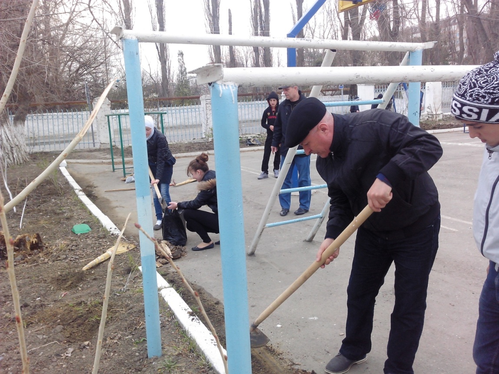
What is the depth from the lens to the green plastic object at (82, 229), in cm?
514.5
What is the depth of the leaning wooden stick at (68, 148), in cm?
79.1
